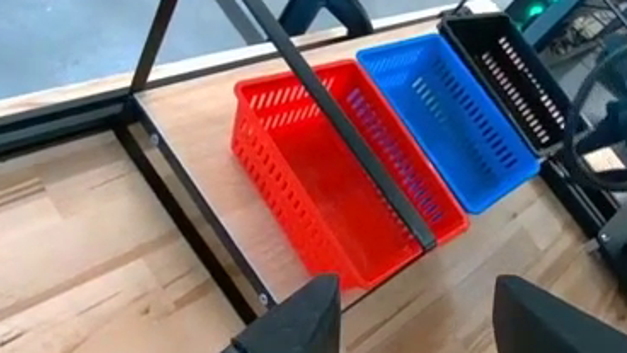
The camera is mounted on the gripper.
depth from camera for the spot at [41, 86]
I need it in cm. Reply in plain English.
Its depth is about 142.1cm.
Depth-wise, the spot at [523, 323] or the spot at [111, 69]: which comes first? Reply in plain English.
The spot at [523, 323] is the nearer one.
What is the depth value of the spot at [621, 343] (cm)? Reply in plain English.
Looks like 7.0cm.
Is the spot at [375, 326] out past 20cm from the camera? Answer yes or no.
Yes
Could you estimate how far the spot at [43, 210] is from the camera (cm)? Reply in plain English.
Approximately 37.3cm.
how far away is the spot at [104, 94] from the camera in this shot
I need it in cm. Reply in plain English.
41.1cm.
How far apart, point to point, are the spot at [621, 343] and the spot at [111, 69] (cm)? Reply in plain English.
approx 160.8cm
